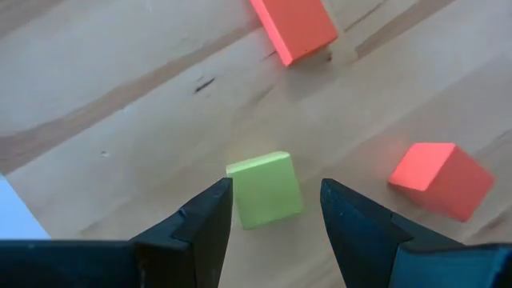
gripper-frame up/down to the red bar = up by 6.7 cm
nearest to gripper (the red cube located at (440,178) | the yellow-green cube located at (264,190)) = the yellow-green cube
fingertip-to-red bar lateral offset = right by 0.8 cm
